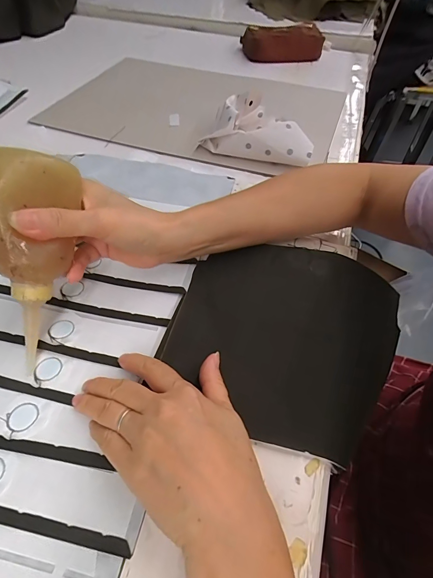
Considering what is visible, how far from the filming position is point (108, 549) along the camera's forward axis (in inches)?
7.99

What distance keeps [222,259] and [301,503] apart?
22.1 cm

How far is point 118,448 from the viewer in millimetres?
207

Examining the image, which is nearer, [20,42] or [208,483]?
[208,483]

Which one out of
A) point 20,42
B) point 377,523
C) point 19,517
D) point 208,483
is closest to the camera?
point 208,483

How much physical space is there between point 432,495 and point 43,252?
37.4 cm

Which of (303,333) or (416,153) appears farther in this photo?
(416,153)

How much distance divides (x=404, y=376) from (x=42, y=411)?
19.04 inches

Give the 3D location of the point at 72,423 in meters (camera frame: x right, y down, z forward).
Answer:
(-0.114, 0.106, 0.252)

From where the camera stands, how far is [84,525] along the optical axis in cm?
21.1

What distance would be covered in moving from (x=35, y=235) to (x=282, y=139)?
0.391m

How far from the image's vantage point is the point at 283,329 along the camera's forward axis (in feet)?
0.974

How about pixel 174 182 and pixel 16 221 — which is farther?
pixel 174 182

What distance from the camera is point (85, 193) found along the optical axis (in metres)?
0.278

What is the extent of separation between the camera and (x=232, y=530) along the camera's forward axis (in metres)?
0.167

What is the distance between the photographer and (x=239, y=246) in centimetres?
33.5

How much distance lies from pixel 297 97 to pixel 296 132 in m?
0.337

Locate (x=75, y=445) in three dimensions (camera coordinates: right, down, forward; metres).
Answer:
(-0.106, 0.118, 0.241)

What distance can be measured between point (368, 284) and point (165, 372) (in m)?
0.237

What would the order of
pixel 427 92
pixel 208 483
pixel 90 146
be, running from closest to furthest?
pixel 208 483 < pixel 90 146 < pixel 427 92

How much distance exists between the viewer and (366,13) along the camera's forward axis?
3.348ft

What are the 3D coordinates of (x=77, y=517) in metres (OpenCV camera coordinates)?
(-0.093, 0.153, 0.214)

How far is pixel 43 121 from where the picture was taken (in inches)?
23.35
